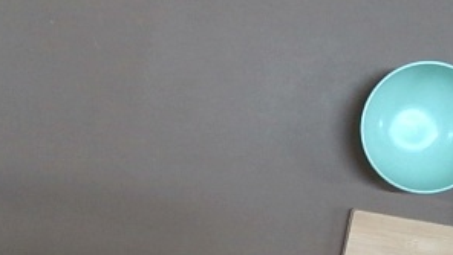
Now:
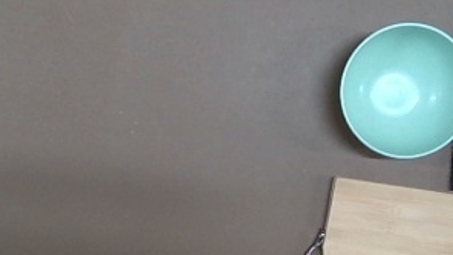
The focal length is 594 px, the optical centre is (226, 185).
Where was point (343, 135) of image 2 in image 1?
[362, 168]
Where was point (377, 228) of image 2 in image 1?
out of view
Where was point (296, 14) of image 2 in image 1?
[318, 49]
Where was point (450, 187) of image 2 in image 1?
out of view
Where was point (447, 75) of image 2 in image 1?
out of view
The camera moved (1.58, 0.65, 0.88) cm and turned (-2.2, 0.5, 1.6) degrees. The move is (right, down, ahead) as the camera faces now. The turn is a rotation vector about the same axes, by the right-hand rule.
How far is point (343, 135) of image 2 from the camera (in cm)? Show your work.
Match in image 1: (362, 168)
Lens distortion: small
Without the rotation = (362, 168) rotated by (2.2, -0.5, -1.6) degrees = (356, 141)
Shift in x = 356 - 343 = 13 px
Pixels from centre = 356 - 226 = 130 px
Depth = (focal length × move right - pixels from centre × move ahead) / shift = (594 × 1.58 - 130 × 0.88) / 13 = (938.52 - 114.4) / 13 = 824.12 / 13 = 63.4 cm
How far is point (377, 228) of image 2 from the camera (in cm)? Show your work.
Match in image 1: out of view, so can't triangulate
Depth ≈ 64.2 cm
